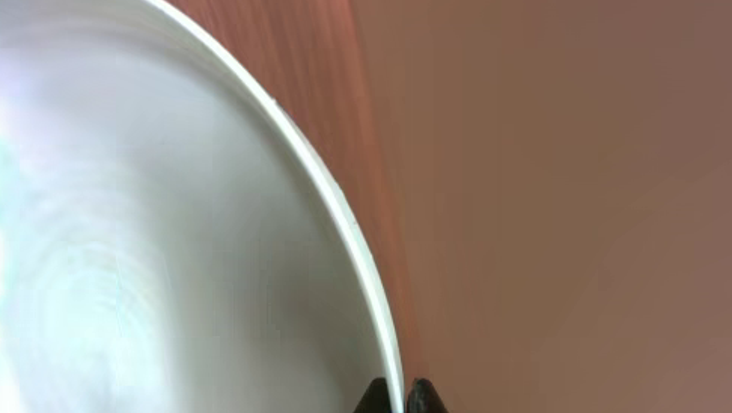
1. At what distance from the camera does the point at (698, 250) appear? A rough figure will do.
314 mm from the camera.
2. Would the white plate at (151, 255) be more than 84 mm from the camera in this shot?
Yes.
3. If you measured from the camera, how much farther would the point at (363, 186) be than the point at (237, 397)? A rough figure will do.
Depth difference is 328 mm.
